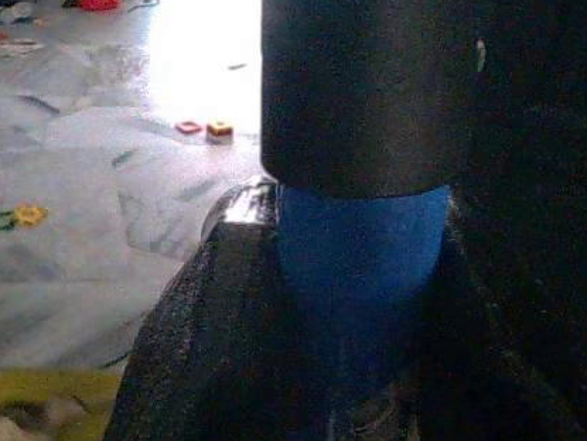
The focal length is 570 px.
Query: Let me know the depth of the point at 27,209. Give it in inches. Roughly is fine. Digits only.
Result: 55
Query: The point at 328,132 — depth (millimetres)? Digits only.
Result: 61
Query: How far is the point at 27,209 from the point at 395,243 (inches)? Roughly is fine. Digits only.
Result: 59
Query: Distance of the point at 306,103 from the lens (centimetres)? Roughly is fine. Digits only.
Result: 6
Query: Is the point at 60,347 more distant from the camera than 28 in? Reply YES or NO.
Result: YES
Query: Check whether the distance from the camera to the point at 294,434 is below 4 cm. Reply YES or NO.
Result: NO
